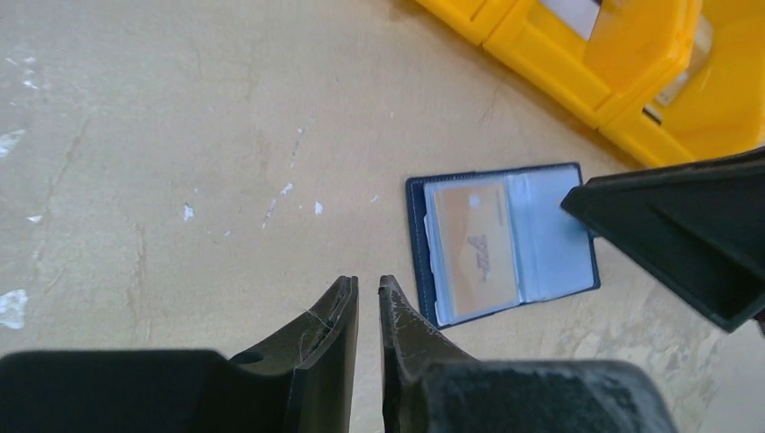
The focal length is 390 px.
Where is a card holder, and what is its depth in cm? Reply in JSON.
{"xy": [548, 254], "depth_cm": 30.0}
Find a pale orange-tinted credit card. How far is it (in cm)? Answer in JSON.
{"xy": [471, 205], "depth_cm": 28.1}
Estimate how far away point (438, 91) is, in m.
0.28
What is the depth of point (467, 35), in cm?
25.7
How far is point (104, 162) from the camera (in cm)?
19.2
